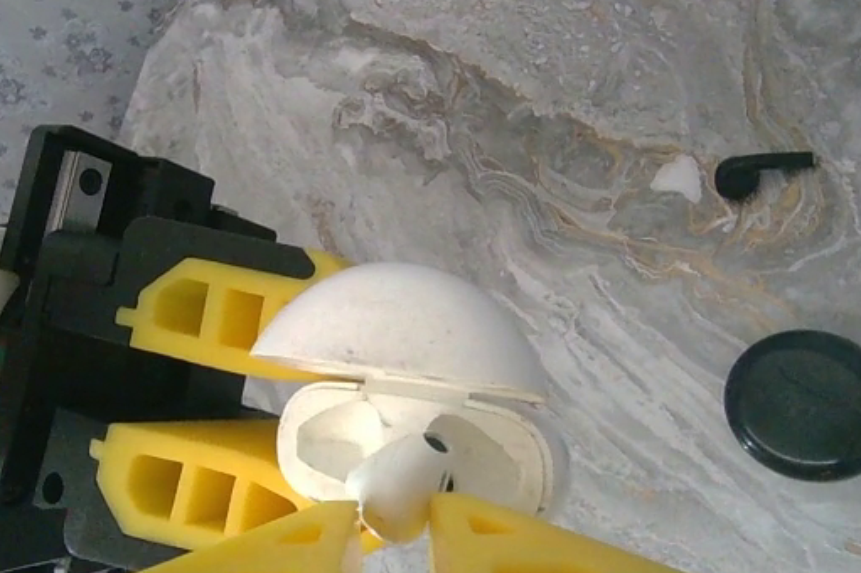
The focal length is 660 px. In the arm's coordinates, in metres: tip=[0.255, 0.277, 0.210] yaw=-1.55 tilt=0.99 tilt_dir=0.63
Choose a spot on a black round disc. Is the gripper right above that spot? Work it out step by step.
Black round disc: at (812, 405)
Going straight down, the gripper lands at: (395, 527)
Error right in the image ≈ 0.028 m
Error up in the image ≈ 0.027 m
Image right, in the arm's axes = (cos(yaw), sin(yaw)) = (cos(-1.55), sin(-1.55)) = (0.021, -1.000)
Image up, in the arm's axes = (-sin(yaw), cos(yaw)) = (1.000, 0.021)
Move = error right × image right + error up × image up = 0.028 × (0.021, -1.000) + 0.027 × (1.000, 0.021) = (0.028, -0.027) m
Target = tip + move = (0.255, 0.277) + (0.028, -0.027) = (0.283, 0.250) m
Distance to move = √(0.028² + (-0.027)²) = 0.039 m
Lined up (within 0.02 m)? 0.039 ≥ 0.02, so no
